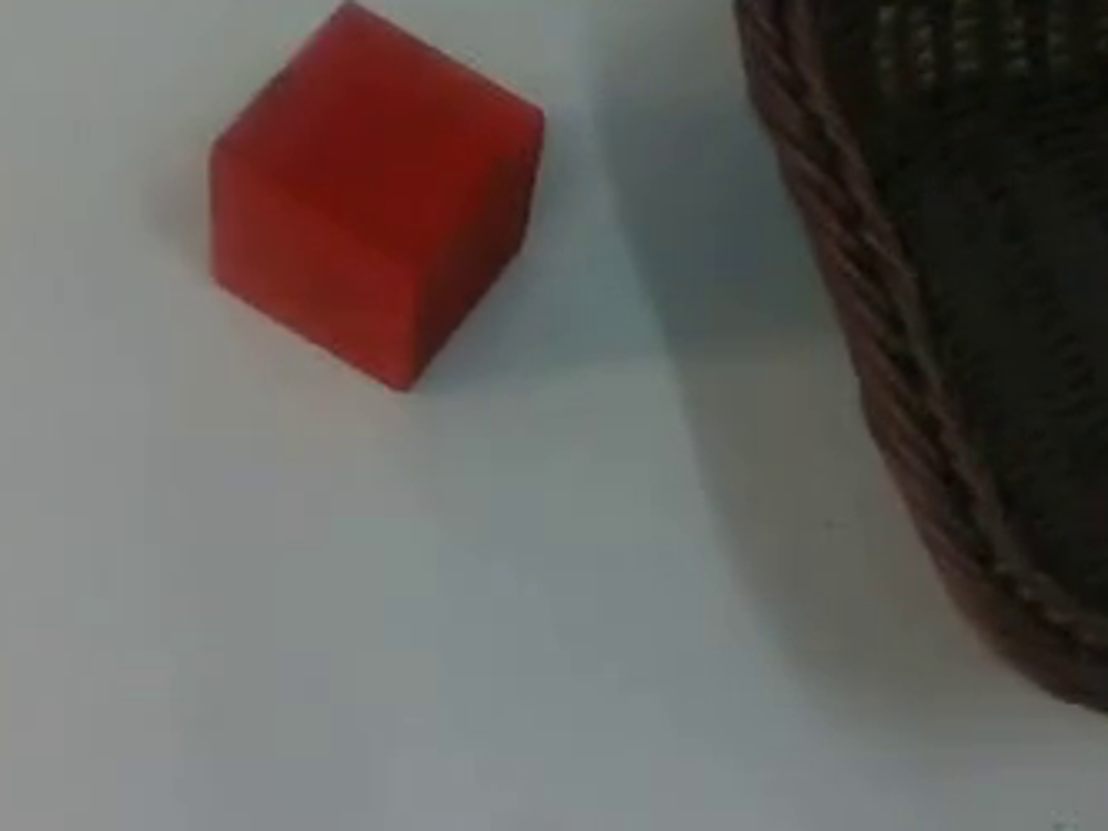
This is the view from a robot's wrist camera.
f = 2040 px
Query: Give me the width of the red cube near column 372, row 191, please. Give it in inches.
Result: Roughly 2.7 inches
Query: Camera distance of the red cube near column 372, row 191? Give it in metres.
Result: Roughly 0.401 metres
